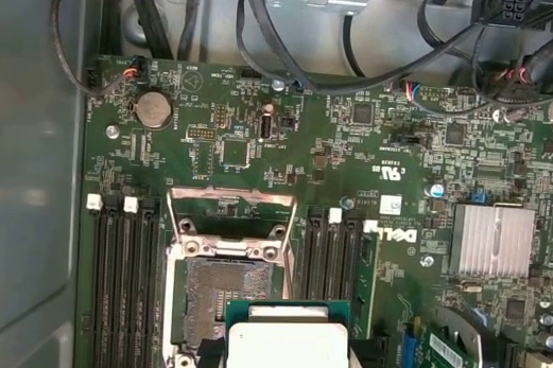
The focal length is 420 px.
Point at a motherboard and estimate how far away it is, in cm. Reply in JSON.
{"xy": [236, 187], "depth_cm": 25.5}
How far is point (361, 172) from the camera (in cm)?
25.7
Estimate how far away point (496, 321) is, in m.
0.268
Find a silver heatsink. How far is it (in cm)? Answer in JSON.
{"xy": [493, 237], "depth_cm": 25.2}
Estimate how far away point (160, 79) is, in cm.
24.8
